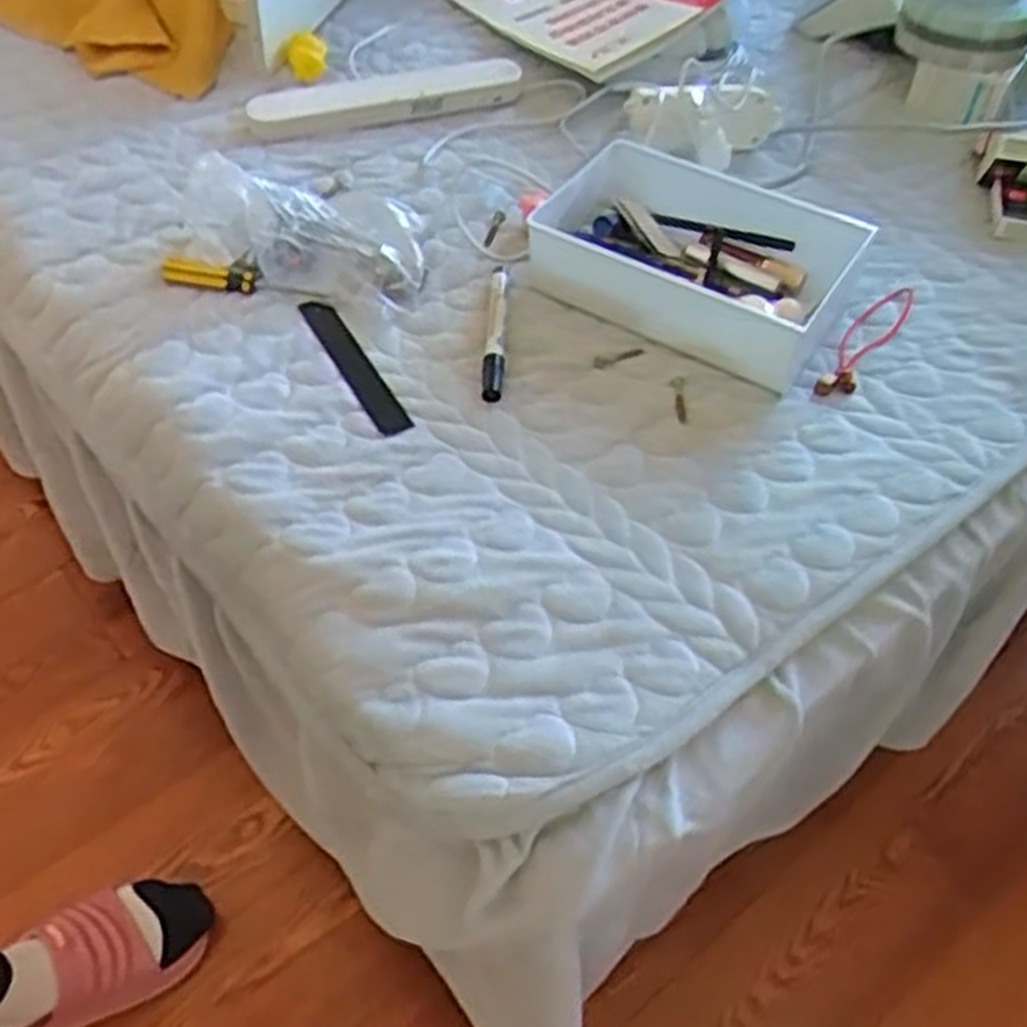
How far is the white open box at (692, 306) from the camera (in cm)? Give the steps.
Opposite edges: (539, 204), (829, 327)
Actual size across the line of sight ≈ 24.0 cm
Apparent size = √((829 − 539)² + (327 − 204)²) = 315 px
Focal length ≈ 1010 px
Distance from the camera = focal length × actual size / apparent size = 1010 × 24.0 / 315 = 77.0 cm
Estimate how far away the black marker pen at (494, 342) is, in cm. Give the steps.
Opposite edges: (498, 266), (491, 403)
Actual size across the line of sight ≈ 9.9 cm
Apparent size = √((498 − 491)² + (403 − 266)²) = 137 px
Distance from the camera = focal length × actual size / apparent size = 1010 × 9.9 / 137 = 73.0 cm
